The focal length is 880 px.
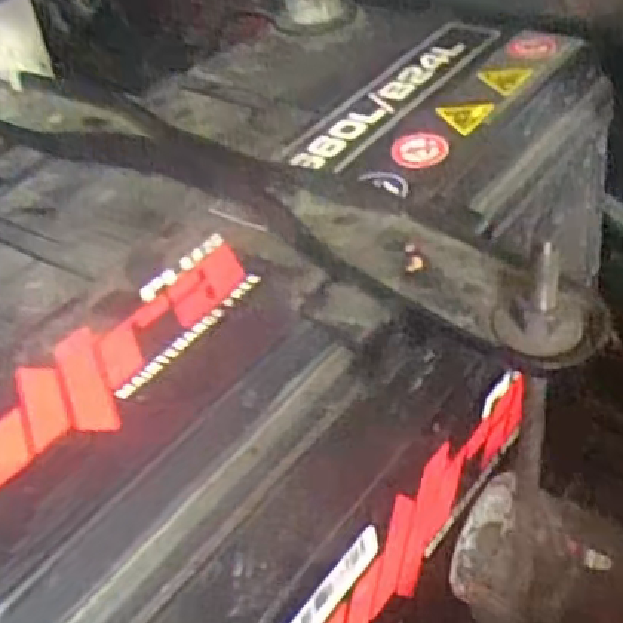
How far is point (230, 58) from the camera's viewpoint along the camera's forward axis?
0.289m

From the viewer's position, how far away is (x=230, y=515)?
0.177 metres

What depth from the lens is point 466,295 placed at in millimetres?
182

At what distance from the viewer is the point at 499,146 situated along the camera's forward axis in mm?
232

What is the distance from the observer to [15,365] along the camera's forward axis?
184 mm

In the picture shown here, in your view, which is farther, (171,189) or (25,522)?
(171,189)

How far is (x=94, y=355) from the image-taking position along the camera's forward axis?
7.22 inches

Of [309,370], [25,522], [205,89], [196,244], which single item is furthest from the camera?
[205,89]

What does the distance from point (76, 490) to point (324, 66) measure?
167 millimetres

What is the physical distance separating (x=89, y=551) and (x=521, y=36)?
0.192 metres

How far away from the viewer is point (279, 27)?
0.296 meters

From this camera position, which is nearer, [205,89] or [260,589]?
[260,589]

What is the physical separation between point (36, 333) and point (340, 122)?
0.330 ft

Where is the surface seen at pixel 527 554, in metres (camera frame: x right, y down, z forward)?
(0.060, 0.067, 0.241)

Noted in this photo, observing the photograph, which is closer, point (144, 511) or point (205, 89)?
point (144, 511)

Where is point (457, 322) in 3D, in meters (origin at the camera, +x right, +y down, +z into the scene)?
(0.029, 0.002, 0.176)

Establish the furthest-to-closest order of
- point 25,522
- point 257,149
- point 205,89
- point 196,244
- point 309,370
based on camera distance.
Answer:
1. point 205,89
2. point 257,149
3. point 196,244
4. point 309,370
5. point 25,522

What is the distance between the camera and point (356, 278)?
18.7 cm

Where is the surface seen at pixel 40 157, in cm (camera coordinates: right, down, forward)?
(-7.4, -4.2, 24.8)

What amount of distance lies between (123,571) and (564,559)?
13.7cm

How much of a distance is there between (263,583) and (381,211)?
0.287 ft

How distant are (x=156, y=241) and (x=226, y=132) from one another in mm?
51

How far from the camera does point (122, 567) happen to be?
15.8cm
